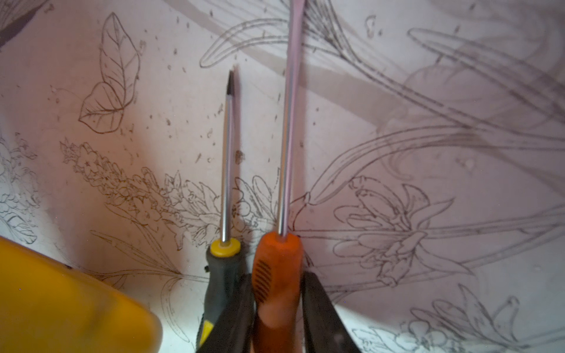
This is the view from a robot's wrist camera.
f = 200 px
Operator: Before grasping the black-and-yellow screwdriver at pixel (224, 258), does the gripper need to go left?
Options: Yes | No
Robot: Yes
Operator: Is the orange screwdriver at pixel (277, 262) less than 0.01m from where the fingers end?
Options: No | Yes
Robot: No
